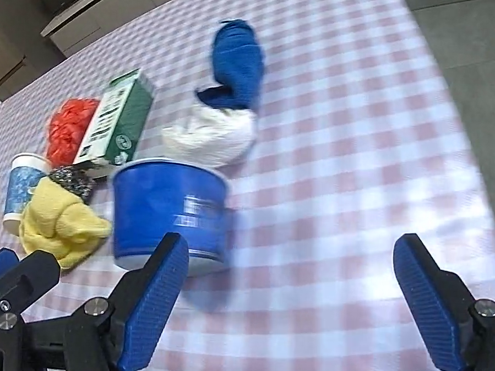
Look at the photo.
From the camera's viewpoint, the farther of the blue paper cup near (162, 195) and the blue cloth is the blue cloth.
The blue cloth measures 5 centimetres across.
